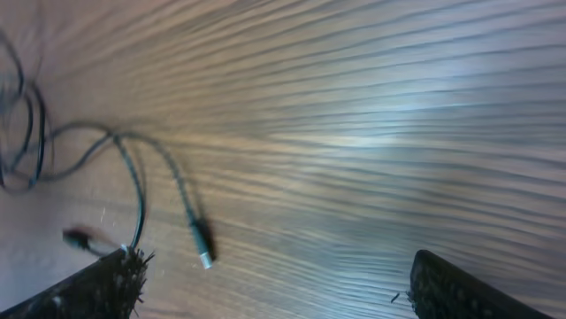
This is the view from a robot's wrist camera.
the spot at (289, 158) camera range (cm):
20.6
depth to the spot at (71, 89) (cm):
31.3
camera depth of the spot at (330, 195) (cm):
19.5
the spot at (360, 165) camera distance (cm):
18.5
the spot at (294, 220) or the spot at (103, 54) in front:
spot at (294, 220)
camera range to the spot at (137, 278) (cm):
9.1
